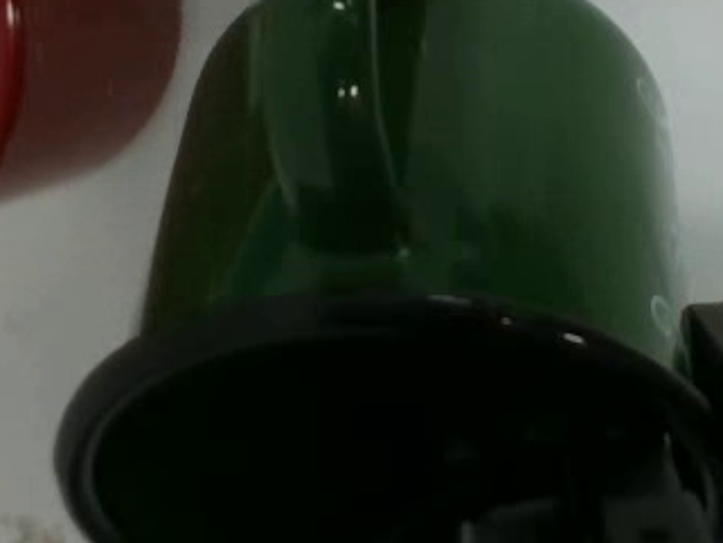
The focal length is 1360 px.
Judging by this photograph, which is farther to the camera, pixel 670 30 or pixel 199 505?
pixel 670 30

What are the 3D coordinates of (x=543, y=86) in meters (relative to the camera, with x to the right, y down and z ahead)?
(0.024, -0.024, 0.176)

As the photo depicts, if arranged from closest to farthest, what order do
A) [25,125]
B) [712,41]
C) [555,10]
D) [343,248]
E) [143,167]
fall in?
[343,248], [555,10], [25,125], [712,41], [143,167]

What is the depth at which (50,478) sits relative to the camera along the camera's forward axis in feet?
1.113

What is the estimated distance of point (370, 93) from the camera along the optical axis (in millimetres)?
138

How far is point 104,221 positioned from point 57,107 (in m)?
0.079

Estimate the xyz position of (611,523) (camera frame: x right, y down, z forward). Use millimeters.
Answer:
(23, 23, 123)

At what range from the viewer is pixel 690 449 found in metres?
0.160

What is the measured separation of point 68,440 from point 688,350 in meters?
0.079

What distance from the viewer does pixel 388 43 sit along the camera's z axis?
0.171 m

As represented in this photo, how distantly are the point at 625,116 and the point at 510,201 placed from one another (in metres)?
0.039

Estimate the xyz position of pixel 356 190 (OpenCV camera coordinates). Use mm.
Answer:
(0, -8, 141)

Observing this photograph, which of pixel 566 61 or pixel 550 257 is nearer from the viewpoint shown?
pixel 550 257

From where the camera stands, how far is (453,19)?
7.11 inches

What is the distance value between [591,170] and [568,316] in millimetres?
30

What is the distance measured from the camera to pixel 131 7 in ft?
0.900

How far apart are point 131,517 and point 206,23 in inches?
5.91

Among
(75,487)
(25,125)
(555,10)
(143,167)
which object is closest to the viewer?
(75,487)

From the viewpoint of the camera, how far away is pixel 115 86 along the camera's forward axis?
27.2 cm

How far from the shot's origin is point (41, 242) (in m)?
0.326

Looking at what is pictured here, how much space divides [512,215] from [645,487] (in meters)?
0.037

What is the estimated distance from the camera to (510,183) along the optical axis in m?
0.159

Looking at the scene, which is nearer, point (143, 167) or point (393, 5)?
point (393, 5)
